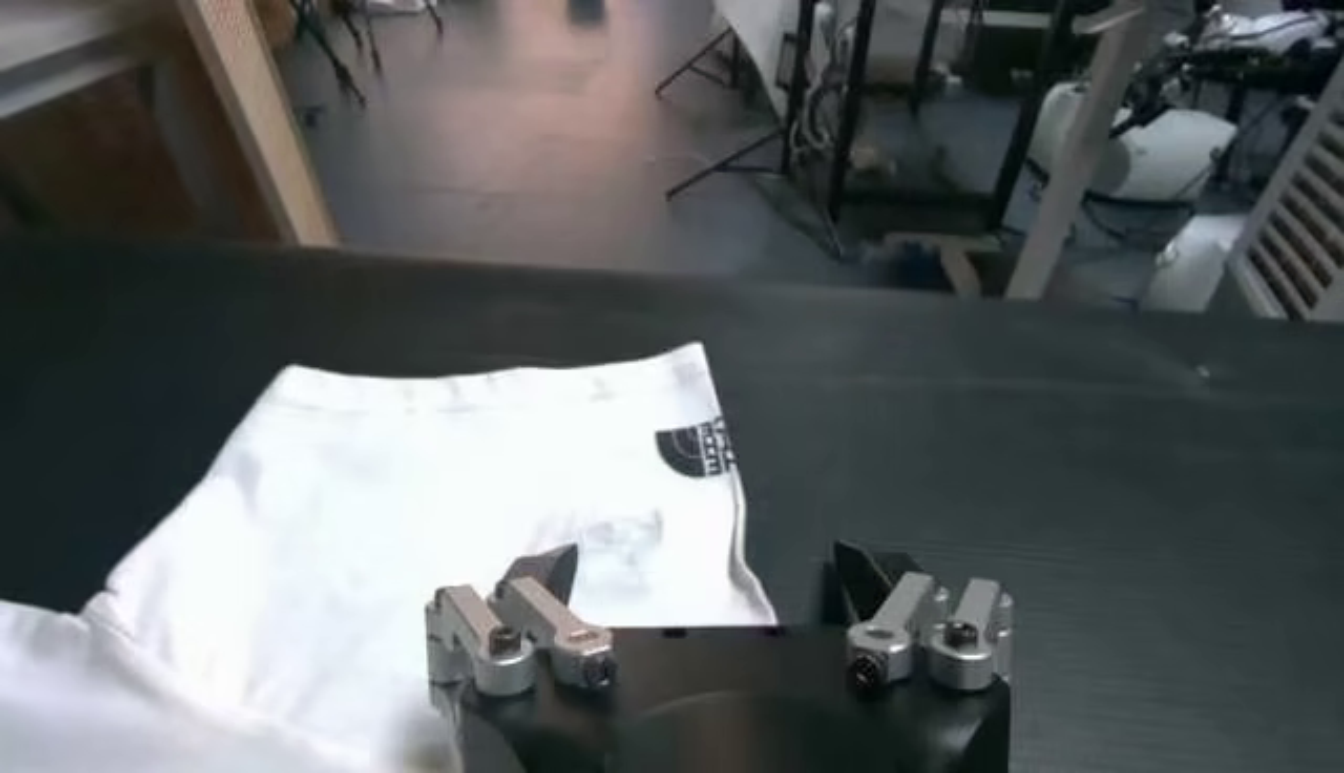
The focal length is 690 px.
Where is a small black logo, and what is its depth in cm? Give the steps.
Location: (694, 446)
Edge pixels: (661, 458), (729, 443)
Apparent size = sqrt((729 - 661)^2 + (458 - 443)^2) = 70 px
Real size ≈ 2.6 cm
Depth = focal length * real size / apparent size = 690 * 2.6 / 70 = 25.6 cm
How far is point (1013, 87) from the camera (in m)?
3.11
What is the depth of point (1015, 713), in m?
0.19
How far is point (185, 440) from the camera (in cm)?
25.6
